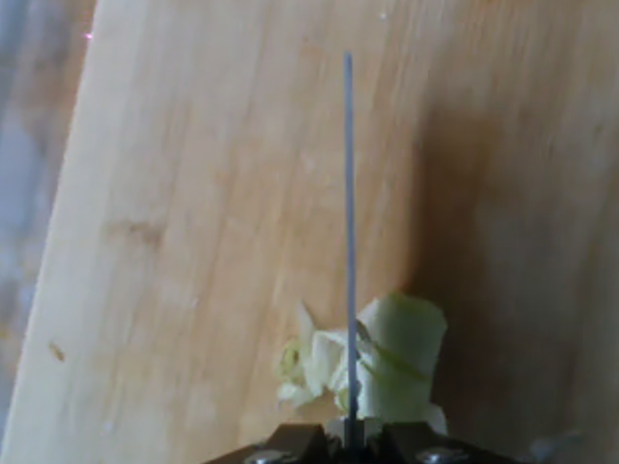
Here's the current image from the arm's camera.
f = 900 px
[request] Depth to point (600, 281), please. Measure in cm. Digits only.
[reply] 28.7
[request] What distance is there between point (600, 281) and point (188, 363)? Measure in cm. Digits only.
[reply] 13.9
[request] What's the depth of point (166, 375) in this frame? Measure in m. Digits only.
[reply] 0.309
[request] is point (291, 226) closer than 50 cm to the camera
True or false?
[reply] True.
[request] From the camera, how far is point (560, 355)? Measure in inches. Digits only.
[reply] 11.5
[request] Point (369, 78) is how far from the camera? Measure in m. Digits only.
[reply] 0.292
